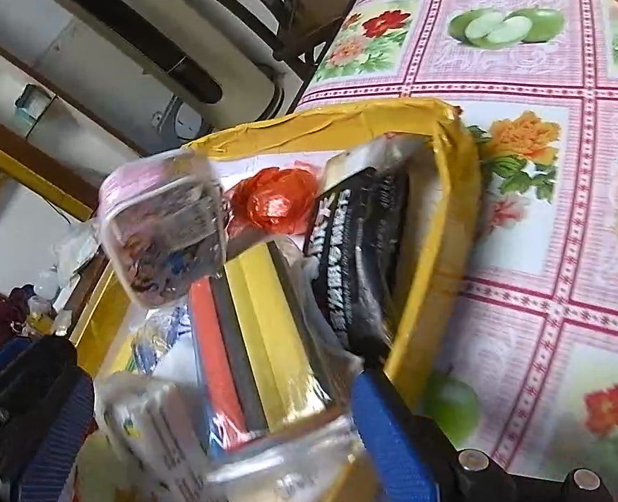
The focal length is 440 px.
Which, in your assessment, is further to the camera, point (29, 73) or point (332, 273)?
point (29, 73)

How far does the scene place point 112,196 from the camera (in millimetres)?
209

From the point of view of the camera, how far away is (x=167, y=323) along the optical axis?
22.2 cm

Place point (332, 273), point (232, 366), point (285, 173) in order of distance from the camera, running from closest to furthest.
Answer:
1. point (232, 366)
2. point (332, 273)
3. point (285, 173)

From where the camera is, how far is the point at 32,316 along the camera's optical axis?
59.33 inches

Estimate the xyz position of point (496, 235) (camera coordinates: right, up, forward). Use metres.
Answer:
(0.091, 0.007, 0.195)

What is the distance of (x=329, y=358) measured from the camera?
154 millimetres

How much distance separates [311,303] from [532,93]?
17.6 cm

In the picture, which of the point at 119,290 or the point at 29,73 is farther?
the point at 29,73

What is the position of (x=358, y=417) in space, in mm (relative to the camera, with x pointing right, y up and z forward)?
(15, -45, 113)

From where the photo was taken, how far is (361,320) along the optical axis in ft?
0.558

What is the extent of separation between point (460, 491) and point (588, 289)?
0.412 feet

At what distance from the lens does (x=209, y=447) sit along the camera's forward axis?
0.151 m

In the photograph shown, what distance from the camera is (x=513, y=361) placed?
163mm

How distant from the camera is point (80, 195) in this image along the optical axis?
1.763m

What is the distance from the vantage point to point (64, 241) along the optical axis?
1.691 meters

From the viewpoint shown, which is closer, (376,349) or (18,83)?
(376,349)

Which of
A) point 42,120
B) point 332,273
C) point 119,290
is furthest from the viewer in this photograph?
point 42,120

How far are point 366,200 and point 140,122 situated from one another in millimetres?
2036

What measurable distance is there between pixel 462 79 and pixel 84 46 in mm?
1961

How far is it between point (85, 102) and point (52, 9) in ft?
1.608

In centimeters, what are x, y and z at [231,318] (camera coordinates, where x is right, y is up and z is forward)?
(-3.1, -2.7, 17.1)

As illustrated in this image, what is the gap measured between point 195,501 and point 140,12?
6.012ft
